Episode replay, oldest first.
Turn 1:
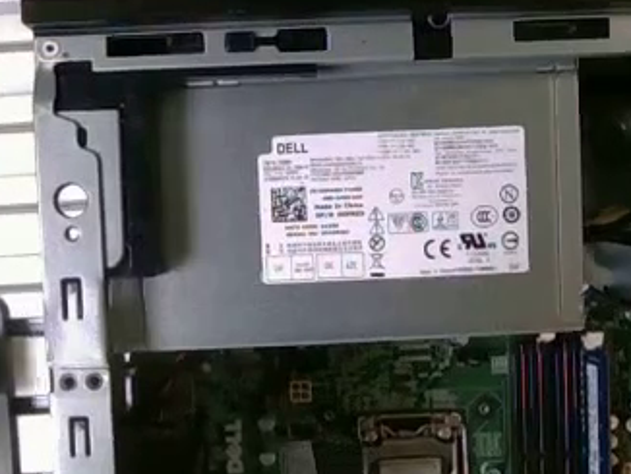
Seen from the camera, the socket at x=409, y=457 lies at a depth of 36.8cm.
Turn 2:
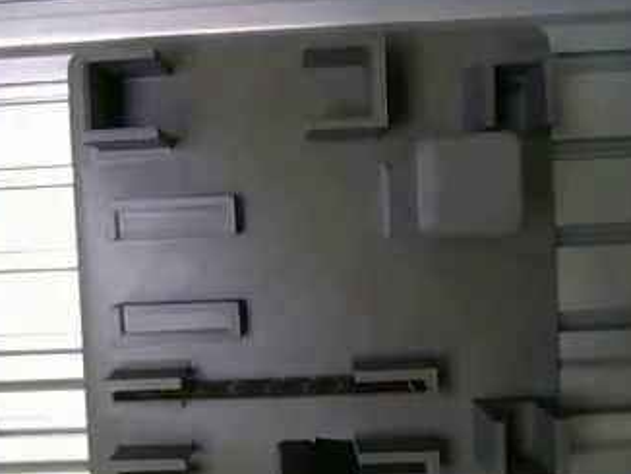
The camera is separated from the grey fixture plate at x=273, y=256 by 34.6cm.
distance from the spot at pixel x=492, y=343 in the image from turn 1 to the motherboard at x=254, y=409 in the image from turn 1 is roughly 11.9cm
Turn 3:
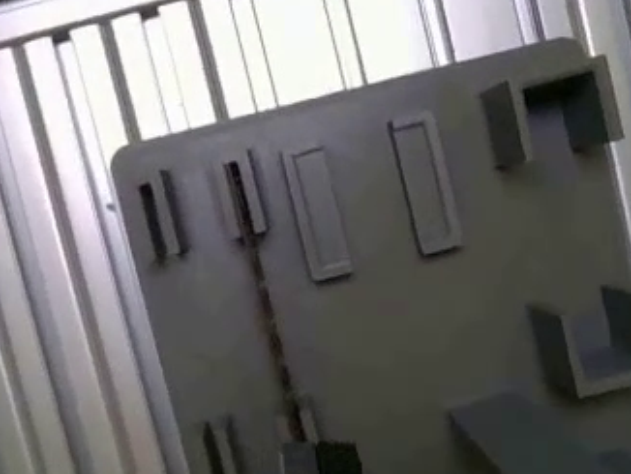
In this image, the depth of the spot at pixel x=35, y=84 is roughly 32.7cm.
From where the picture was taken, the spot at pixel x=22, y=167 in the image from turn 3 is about 32.7cm away.
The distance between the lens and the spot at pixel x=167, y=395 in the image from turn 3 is 33.5cm.
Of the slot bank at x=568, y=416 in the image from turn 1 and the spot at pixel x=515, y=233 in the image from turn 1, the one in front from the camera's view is the spot at pixel x=515, y=233 in the image from turn 1.
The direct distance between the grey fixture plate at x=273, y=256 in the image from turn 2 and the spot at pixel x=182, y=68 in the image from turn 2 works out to 9.5cm.
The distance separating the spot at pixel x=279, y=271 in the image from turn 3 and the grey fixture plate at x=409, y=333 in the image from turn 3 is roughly 6.2cm.
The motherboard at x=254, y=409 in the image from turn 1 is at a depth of 36.5cm.
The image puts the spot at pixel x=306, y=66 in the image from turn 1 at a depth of 21.3cm.
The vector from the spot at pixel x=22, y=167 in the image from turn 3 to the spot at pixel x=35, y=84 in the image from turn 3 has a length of 3.7cm.
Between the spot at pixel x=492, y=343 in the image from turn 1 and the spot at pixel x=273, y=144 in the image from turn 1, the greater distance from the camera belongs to the spot at pixel x=492, y=343 in the image from turn 1.
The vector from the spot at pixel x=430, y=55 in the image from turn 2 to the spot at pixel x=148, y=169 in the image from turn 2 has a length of 13.7cm.
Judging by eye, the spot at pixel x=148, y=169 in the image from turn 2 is 34.4cm from the camera.
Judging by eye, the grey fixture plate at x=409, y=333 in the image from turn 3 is 33.3cm from the camera.
